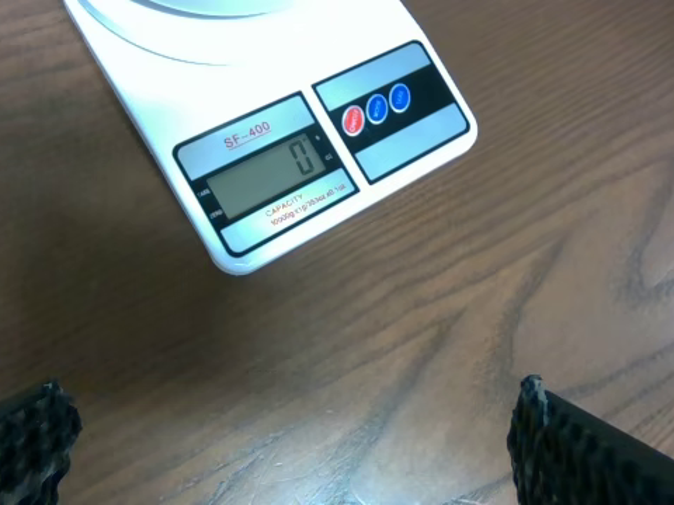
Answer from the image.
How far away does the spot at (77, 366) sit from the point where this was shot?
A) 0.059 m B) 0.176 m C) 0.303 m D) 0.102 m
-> B
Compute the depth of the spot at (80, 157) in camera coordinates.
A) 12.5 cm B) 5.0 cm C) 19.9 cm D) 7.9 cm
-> C
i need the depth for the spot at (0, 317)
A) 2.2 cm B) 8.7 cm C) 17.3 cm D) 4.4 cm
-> C
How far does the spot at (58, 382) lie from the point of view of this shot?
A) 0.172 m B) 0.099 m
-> A
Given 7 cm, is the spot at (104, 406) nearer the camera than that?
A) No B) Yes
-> A
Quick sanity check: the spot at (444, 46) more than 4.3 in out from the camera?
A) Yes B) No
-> A
